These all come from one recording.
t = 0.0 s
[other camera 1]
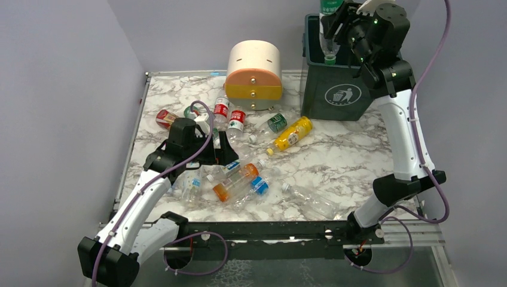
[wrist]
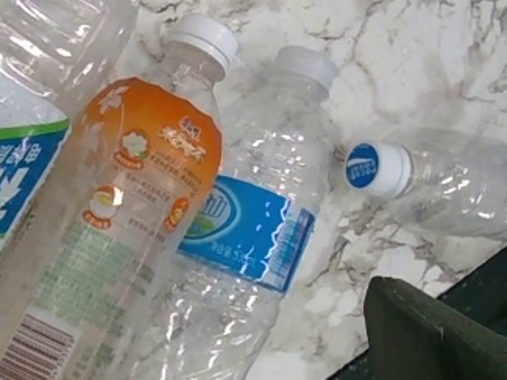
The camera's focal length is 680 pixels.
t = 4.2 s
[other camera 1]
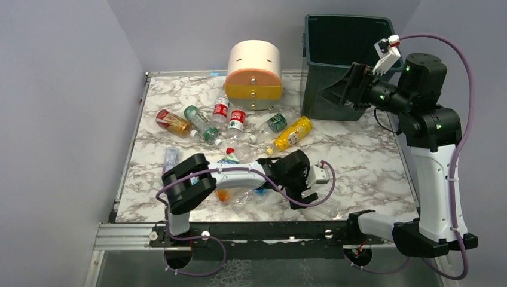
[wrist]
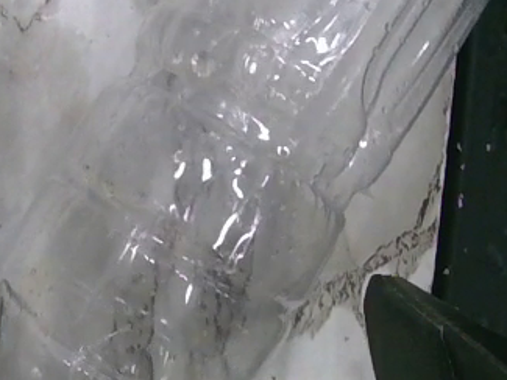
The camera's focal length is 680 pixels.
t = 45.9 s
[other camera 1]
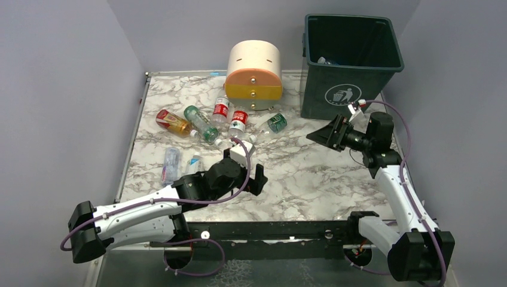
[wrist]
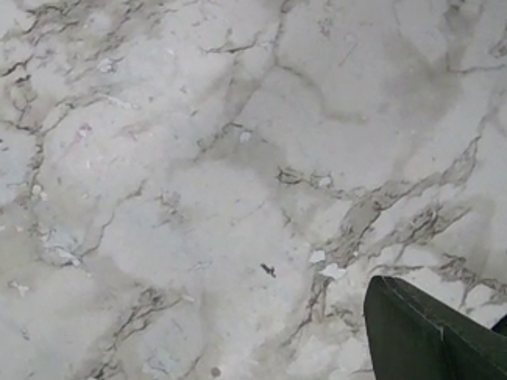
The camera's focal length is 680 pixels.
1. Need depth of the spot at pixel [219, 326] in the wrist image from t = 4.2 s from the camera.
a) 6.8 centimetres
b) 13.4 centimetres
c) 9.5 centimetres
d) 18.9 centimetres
d
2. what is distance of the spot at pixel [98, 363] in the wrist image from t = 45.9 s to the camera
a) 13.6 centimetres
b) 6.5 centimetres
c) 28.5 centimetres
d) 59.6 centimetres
c
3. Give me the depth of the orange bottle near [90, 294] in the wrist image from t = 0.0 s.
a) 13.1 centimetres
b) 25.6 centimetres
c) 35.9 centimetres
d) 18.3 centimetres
b
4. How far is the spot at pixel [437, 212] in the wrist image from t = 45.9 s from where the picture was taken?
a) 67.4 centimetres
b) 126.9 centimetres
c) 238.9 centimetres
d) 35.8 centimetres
d
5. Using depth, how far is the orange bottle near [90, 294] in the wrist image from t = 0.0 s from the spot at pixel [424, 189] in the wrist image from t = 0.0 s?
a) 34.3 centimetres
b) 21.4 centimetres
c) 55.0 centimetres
b
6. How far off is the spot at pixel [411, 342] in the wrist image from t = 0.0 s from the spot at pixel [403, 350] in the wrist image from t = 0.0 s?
0.5 centimetres
